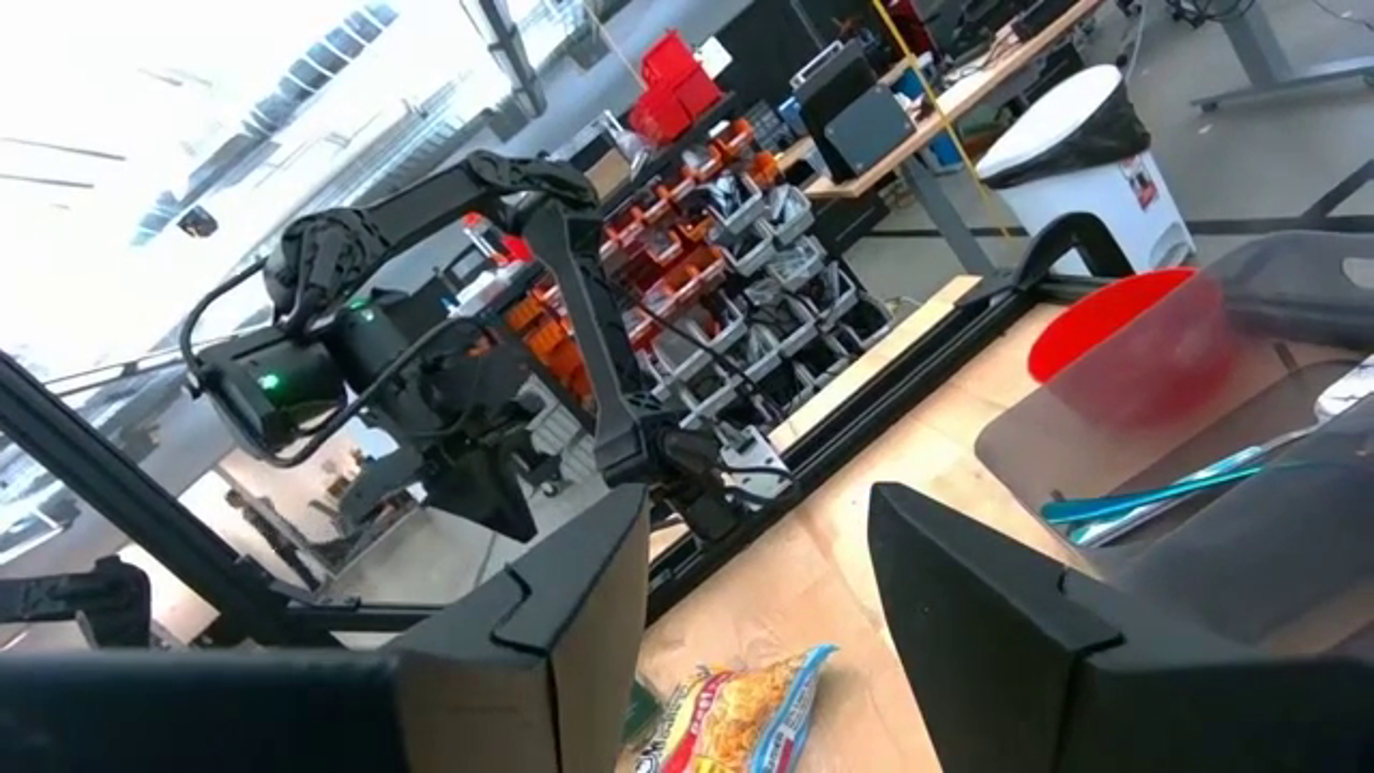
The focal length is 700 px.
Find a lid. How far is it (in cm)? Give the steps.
Position in the image: (1061, 110)
Endpoints: (979, 175), (1116, 69)
Size in the image = sqrt((1116 - 979)^2 + (175 - 69)^2) = 173 px
True size ≈ 45.7 cm
Depth = focal length * true size / size in the image = 700 * 45.7 / 173 = 184.9 cm
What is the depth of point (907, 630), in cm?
9.1
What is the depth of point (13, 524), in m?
4.014
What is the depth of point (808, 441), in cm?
69.8
